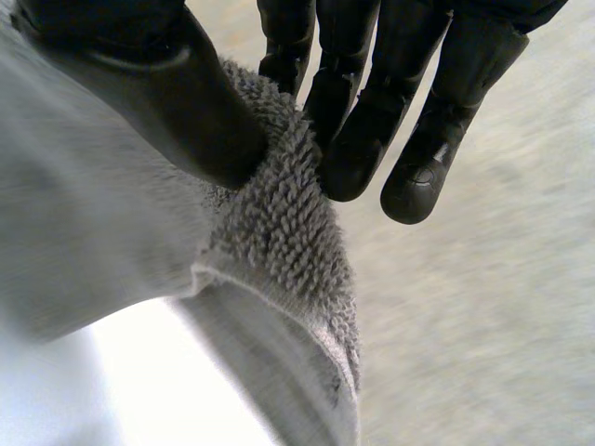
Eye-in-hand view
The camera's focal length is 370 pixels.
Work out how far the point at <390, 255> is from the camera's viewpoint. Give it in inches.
24.4in or so.
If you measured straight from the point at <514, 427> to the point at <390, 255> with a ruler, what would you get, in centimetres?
approx 31.1cm
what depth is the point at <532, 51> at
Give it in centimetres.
It's roughly 61.0cm from the lens.
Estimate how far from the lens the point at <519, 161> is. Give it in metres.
Looks like 0.594m.
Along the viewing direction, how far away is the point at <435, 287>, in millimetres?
Maybe 597mm.
